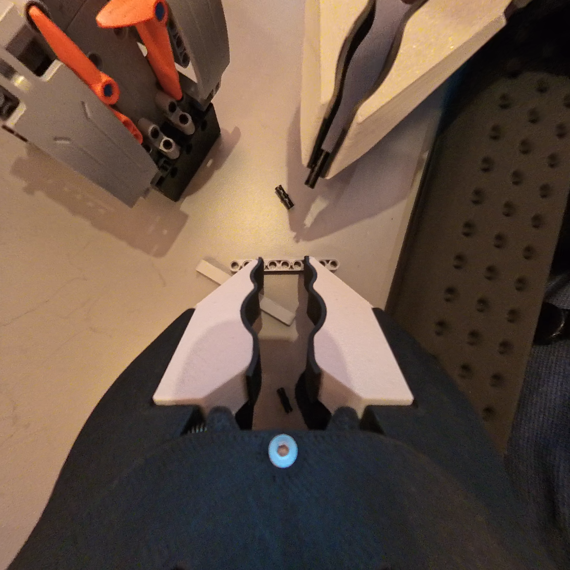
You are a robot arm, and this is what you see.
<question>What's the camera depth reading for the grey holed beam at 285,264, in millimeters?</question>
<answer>162 millimeters</answer>
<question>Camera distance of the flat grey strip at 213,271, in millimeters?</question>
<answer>151 millimeters</answer>
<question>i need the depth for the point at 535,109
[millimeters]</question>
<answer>158 millimeters</answer>
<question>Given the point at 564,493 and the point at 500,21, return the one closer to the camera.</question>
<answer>the point at 500,21</answer>
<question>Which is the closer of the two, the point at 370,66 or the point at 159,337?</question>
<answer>the point at 159,337</answer>
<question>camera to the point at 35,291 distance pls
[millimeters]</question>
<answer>147 millimeters</answer>
